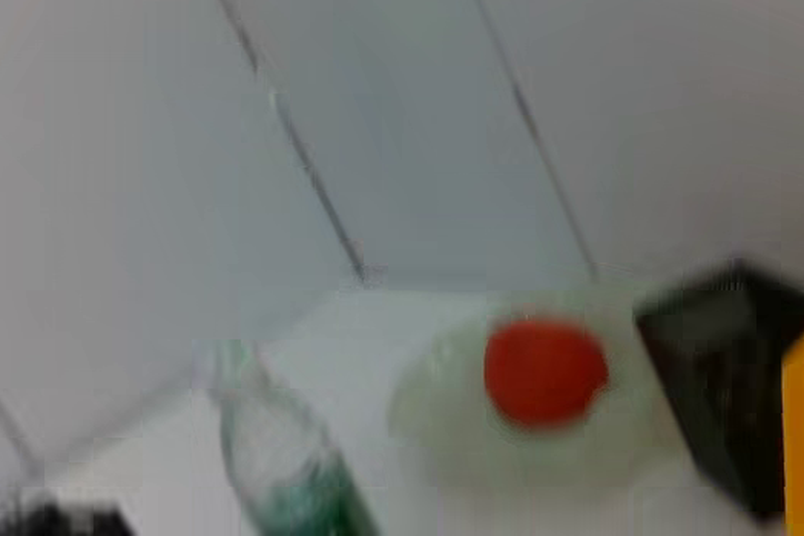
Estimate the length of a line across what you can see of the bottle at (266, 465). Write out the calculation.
Actual size ≈ 5.6 cm
Opposite edges: (231, 483), (329, 436)
Size in pixels = √((329 − 231)² + (483 − 436)²) = 109 px
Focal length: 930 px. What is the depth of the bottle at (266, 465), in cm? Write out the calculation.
Depth = focal length × actual size ÷ size in pixels = 930 × 5.6 ÷ 109 = 47.8 cm
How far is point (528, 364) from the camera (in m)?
0.63
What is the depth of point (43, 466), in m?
0.91
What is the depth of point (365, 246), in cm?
106.3
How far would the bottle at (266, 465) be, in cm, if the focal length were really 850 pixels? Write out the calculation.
Depth = focal length × actual size ÷ size in pixels = 850 × 5.6 ÷ 109 = 43.7 cm
